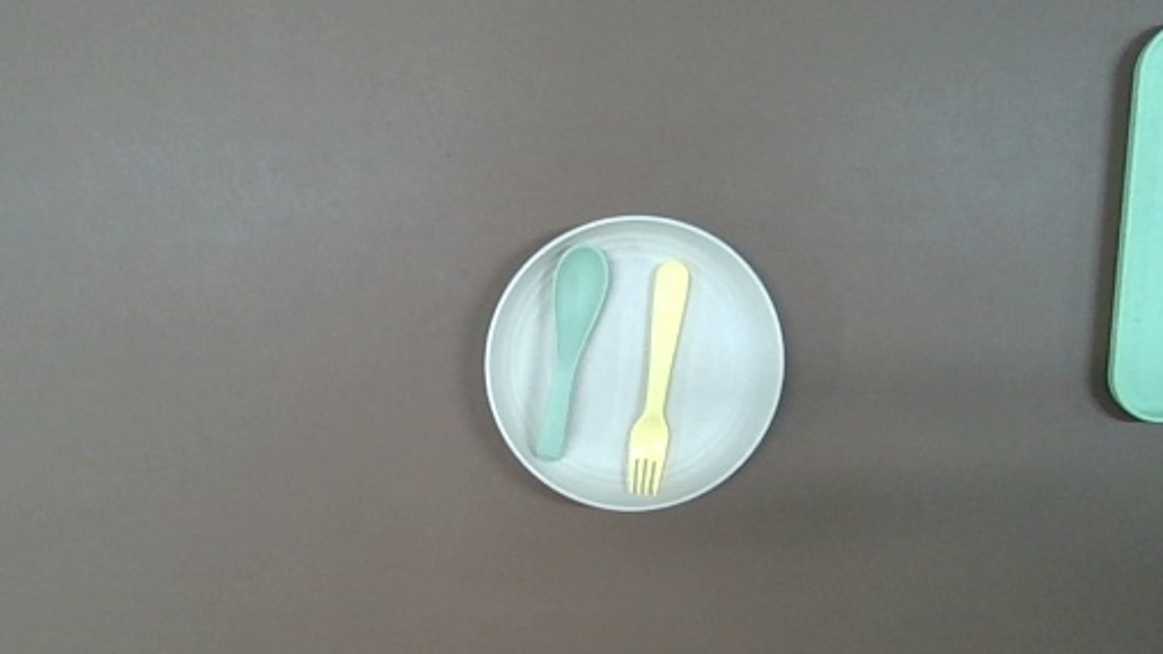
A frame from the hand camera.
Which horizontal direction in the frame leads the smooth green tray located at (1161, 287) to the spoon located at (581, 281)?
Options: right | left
left
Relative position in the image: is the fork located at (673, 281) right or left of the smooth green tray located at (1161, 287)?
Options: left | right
left
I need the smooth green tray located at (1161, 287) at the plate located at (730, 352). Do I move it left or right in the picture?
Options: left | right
left
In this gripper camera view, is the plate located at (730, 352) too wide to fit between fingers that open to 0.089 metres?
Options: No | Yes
Yes
